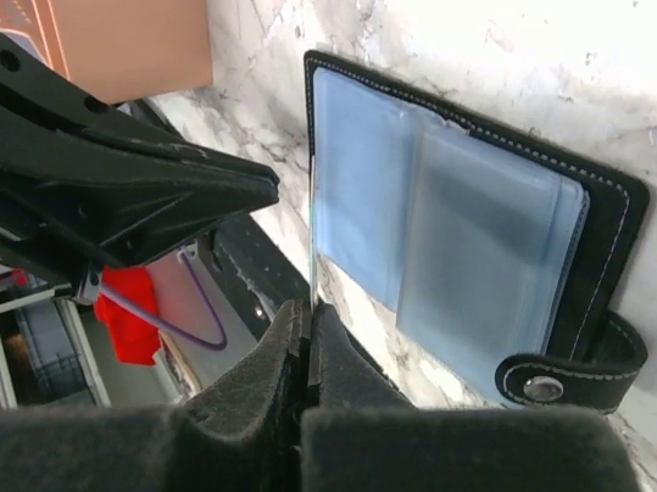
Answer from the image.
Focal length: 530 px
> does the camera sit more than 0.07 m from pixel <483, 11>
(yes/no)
Yes
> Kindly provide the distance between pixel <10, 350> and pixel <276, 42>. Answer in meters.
Approximately 2.581 m
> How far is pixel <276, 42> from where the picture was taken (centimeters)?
Approximately 26.8 cm
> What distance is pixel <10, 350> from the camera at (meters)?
Approximately 2.362 m
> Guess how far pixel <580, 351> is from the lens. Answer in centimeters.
Approximately 15.9 cm
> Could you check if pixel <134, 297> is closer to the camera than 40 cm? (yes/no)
No
